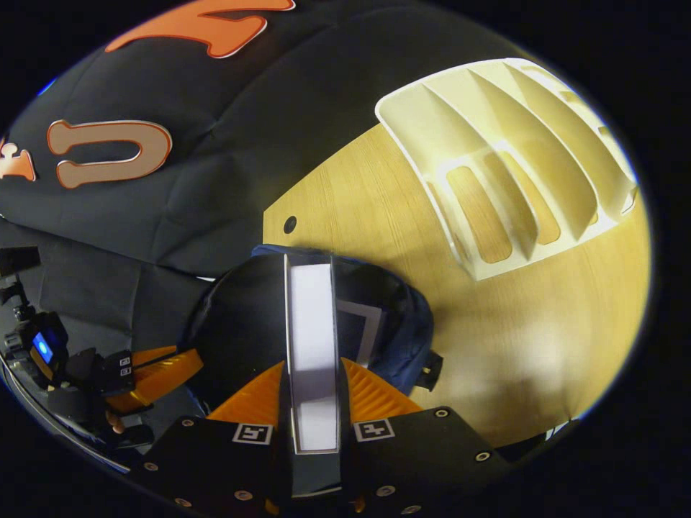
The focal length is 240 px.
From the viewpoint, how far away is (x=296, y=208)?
23.74 inches

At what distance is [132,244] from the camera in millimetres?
471

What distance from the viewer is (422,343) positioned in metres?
0.295

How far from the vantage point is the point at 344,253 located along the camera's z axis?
465 mm

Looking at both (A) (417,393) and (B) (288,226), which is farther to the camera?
(B) (288,226)

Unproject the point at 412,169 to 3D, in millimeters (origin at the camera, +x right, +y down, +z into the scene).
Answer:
(132, -190, 396)

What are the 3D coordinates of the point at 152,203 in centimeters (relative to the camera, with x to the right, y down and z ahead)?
(-48.3, -17.3, 42.2)

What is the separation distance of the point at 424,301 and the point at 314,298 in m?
0.226

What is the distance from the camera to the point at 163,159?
33.9 centimetres

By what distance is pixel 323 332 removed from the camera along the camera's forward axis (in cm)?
12.9

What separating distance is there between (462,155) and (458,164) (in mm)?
19

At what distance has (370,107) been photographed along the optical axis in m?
0.404

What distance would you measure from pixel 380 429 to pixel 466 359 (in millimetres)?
275

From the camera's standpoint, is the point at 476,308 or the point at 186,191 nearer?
the point at 476,308

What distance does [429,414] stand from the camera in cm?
7.0

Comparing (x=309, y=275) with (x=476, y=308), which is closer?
(x=309, y=275)

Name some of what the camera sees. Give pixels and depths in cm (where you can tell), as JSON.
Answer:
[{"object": "white-bordered book", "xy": [371, 320]}, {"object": "white slotted bookshelf", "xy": [512, 159]}, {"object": "schoolbag", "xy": [414, 339], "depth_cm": 29.6}]

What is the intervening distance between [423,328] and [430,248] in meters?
0.138
